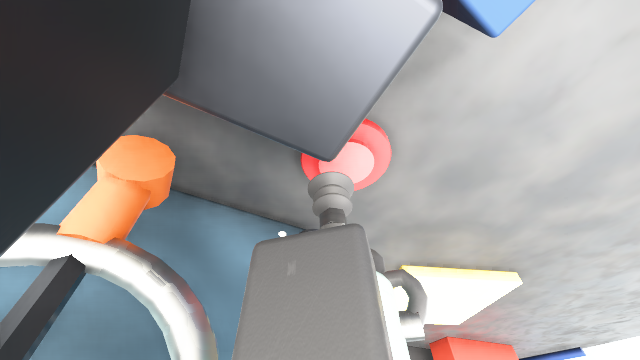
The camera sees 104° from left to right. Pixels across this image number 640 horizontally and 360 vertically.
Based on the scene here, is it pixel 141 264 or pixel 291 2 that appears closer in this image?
pixel 291 2

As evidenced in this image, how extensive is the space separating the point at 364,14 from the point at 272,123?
0.155 feet

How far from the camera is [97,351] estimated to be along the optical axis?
0.115 metres

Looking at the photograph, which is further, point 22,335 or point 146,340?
point 146,340

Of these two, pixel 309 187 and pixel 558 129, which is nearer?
pixel 309 187

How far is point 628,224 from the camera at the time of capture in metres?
0.232

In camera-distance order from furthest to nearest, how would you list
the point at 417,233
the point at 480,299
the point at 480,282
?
1. the point at 480,299
2. the point at 480,282
3. the point at 417,233

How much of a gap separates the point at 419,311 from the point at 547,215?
21.8 cm

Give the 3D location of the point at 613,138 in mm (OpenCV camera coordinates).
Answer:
(192, -27, 166)

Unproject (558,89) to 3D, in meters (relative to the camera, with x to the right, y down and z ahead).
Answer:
(0.134, -0.051, 0.142)

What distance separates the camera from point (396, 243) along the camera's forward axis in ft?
0.809

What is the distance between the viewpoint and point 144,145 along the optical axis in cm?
13.1

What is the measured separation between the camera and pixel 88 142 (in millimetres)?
45

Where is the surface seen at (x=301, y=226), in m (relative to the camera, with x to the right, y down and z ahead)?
(-0.016, 0.041, 0.225)

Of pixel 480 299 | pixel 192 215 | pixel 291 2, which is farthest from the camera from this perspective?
pixel 480 299

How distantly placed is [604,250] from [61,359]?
17.12 inches

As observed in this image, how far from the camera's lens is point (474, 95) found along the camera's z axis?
0.144m

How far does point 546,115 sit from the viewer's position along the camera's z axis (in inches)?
6.03

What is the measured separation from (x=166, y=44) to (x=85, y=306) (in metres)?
0.136

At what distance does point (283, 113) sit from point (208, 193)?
0.128 m

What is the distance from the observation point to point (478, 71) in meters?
0.134

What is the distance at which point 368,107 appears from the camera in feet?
0.307
